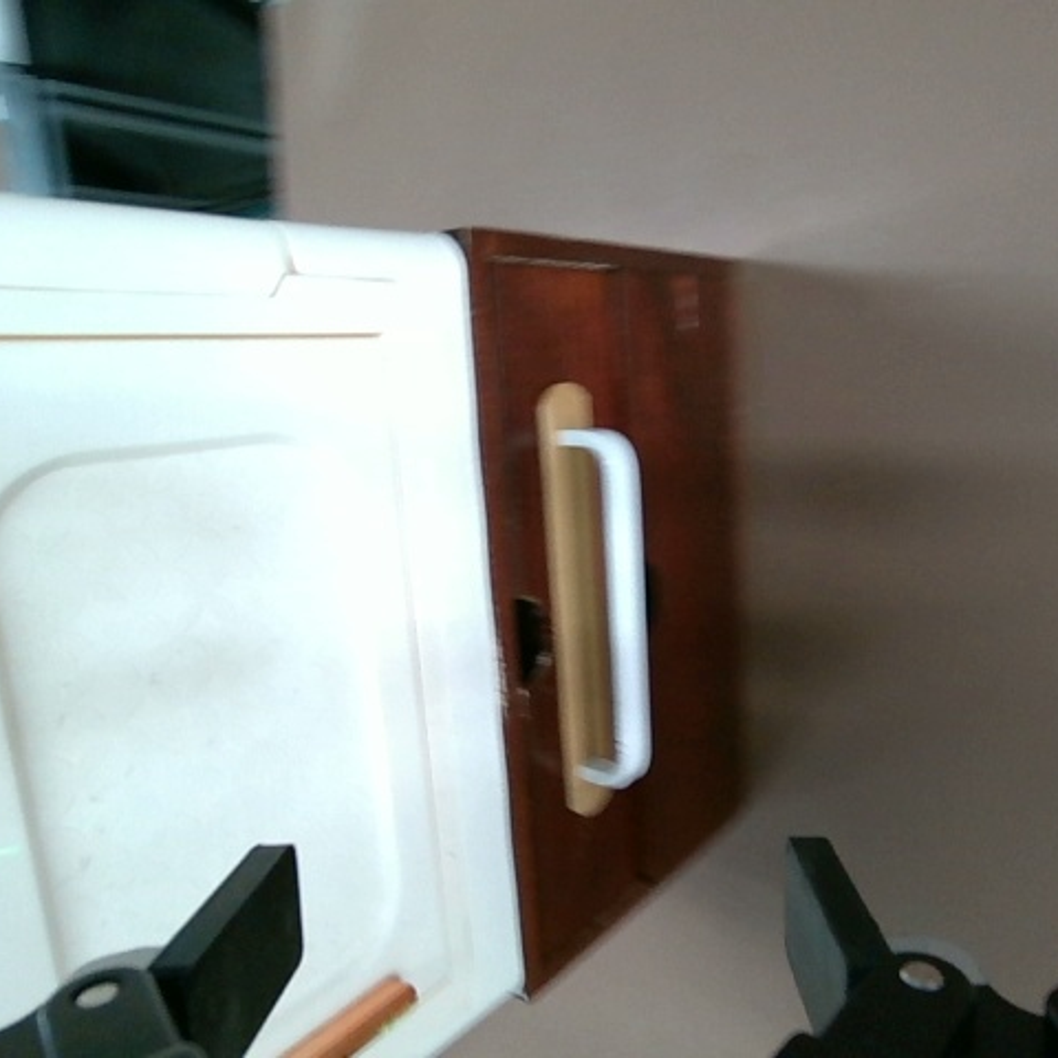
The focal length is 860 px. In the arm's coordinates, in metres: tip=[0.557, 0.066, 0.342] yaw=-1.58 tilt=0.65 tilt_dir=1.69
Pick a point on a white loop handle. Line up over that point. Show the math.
White loop handle: at (616, 452)
Going straight down, the gripper lands at: (982, 509)
Offset right in the picture ≈ -0.120 m
Offset up in the picture ≈ 0.038 m
Picture right, in the arm's axes = (cos(yaw), sin(yaw)) = (cos(-1.58), sin(-1.58)) = (-0.009, -1.000)
Picture up, in the arm's axes = (-sin(yaw), cos(yaw)) = (1.000, -0.009)
Move = offset right × picture right + offset up × picture up = -0.120 × (-0.009, -1.000) + 0.038 × (1.000, -0.009) = (0.039, 0.120) m
Goal = tip + move = (0.557, 0.066) + (0.039, 0.120) = (0.596, 0.186) m
Distance to move = √(0.039² + 0.120²) = 0.126 m
Lined up before the move (within 0.02 m)? 0.126 ≥ 0.02, so no
